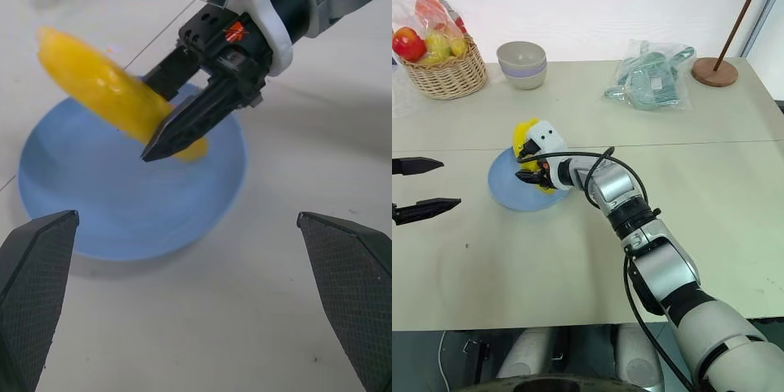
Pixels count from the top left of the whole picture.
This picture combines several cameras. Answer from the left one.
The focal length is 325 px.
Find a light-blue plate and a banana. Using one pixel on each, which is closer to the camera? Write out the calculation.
Light-blue plate: pixel (103, 212), depth ≈ 25.6 cm
Banana: pixel (103, 86), depth ≈ 19.1 cm
Depths: 19.1 < 25.6
Closer to the camera: banana
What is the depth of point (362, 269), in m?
0.073
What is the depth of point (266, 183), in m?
0.257
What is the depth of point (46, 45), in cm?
19.0
